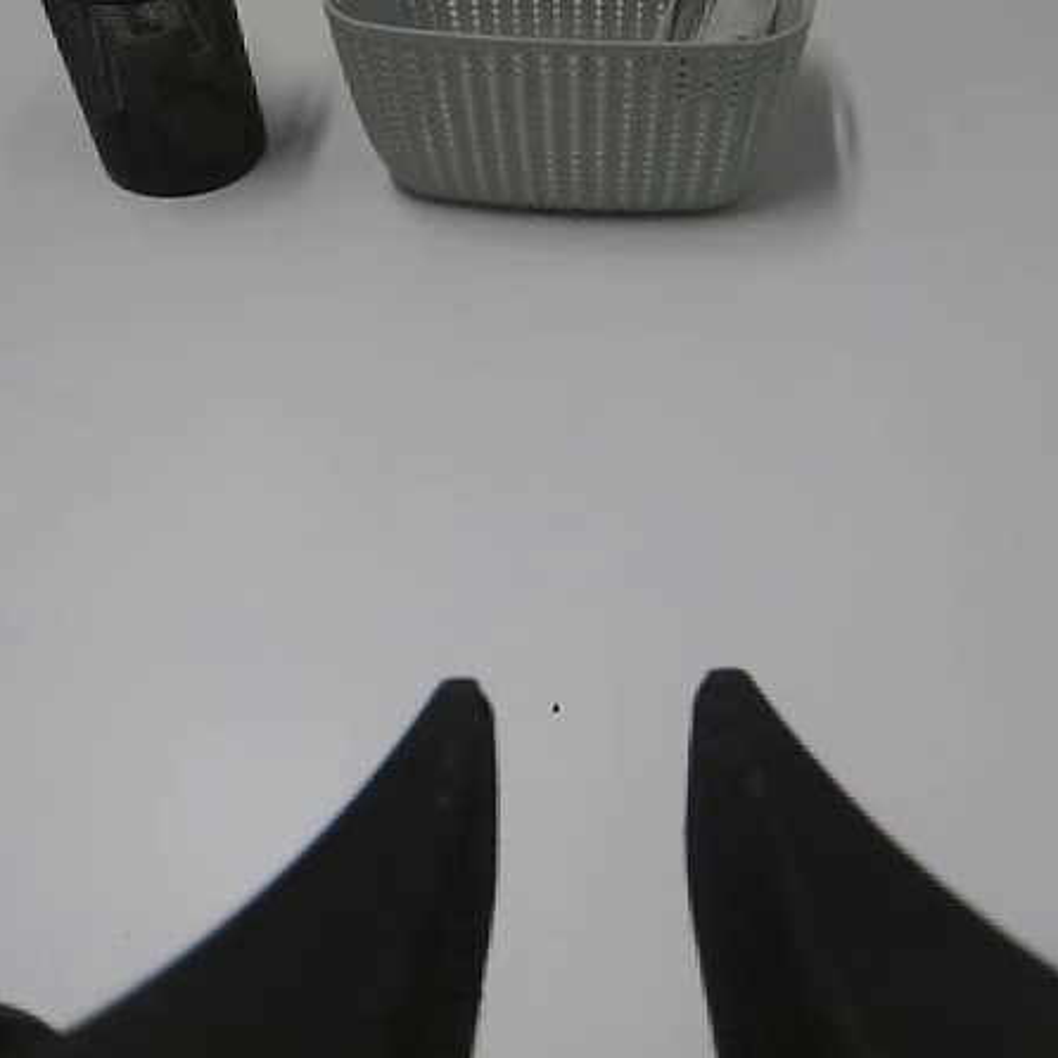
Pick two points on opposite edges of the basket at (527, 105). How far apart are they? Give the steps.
True span ≈ 17.4 cm
Edges: (357, 105), (781, 105)
Apparent span = 781 − 357 = 424 px
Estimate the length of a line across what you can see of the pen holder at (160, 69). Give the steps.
True span ≈ 7.0 cm
Edges: (84, 106), (247, 65)
Apparent span = √((247 − 84)² + (106 − 65)²) = 168 px
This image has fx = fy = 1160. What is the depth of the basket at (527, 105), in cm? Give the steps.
Distance from the camera = focal length × true span ÷ apparent span = 1160 × 17.4 ÷ 424 = 47.6 cm
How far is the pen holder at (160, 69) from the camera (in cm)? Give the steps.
Distance from the camera = focal length × true span ÷ apparent span = 1160 × 7.0 ÷ 168 = 48.3 cm
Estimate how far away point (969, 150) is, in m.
0.539
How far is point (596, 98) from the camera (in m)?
0.455
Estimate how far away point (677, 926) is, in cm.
32.5
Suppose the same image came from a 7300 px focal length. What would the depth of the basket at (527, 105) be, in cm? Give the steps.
Distance from the camera = focal length × true span ÷ apparent span = 7300 × 17.4 ÷ 424 = 299.6 cm
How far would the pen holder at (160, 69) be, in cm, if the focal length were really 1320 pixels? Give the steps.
Distance from the camera = focal length × true span ÷ apparent span = 1320 × 7.0 ÷ 168 = 55.0 cm
